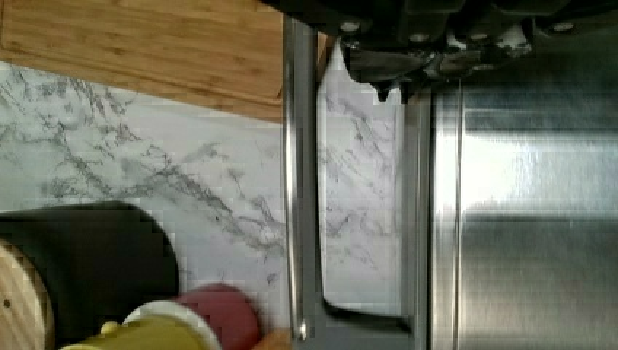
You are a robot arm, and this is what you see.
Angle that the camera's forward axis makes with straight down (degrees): 20
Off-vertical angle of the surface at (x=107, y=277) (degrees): 2
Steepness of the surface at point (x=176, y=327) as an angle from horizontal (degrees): 84
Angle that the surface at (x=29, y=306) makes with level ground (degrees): 2
